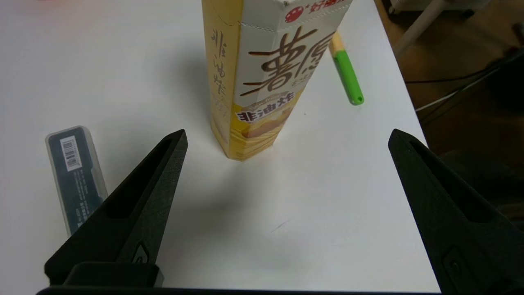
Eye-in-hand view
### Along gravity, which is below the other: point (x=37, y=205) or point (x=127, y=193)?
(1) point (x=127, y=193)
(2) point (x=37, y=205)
2

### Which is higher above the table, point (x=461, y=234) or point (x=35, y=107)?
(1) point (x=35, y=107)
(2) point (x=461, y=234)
2

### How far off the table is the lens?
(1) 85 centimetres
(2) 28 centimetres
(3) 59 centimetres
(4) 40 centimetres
2

